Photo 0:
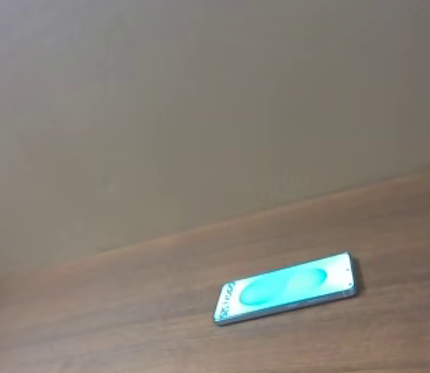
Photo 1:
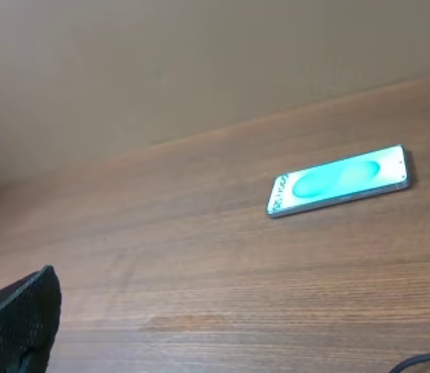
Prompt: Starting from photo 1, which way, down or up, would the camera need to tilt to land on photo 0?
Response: up

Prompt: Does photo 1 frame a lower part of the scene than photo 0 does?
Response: yes

